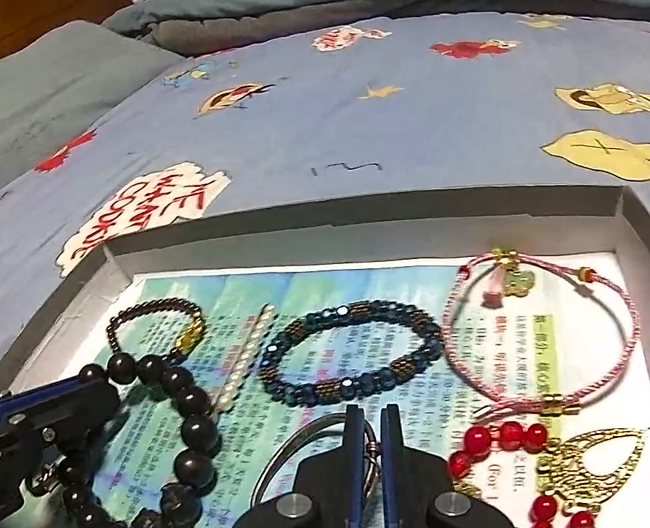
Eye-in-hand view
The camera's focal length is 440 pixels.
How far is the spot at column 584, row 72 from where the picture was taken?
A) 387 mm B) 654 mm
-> A
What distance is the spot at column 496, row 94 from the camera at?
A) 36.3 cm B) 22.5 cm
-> A
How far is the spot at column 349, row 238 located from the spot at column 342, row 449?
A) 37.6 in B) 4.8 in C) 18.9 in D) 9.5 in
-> B
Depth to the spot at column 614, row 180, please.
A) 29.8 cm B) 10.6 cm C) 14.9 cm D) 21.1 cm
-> D
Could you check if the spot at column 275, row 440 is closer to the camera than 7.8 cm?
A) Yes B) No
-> B
